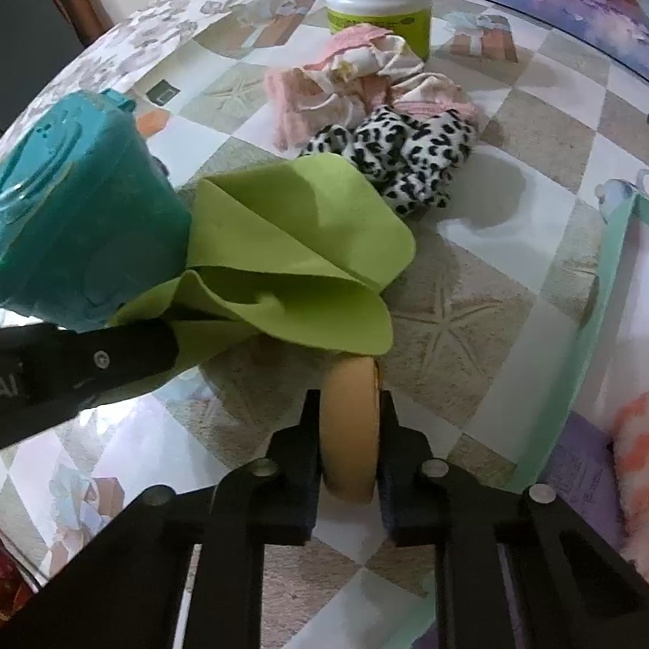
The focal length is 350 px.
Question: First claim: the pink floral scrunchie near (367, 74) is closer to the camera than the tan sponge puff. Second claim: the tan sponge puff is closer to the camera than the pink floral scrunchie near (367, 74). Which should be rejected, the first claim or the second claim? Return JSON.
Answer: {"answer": "the first claim"}

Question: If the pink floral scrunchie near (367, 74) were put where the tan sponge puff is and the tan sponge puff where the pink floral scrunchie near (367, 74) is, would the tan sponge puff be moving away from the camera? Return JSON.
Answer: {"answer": "yes"}

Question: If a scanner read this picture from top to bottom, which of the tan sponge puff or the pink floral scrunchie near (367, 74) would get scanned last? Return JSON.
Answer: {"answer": "the tan sponge puff"}

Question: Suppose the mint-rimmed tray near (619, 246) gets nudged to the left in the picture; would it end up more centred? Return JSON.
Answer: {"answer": "yes"}

